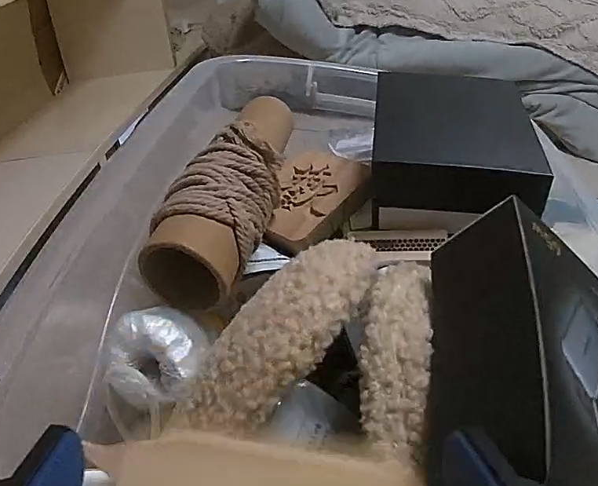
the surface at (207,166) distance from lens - 24.8 cm
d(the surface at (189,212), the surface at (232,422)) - 10.7 cm
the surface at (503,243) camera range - 14.8 cm
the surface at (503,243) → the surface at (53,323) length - 15.4 cm
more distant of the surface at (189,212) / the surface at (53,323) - The surface at (189,212)
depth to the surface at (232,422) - 14.8 cm
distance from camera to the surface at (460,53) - 66.9 cm
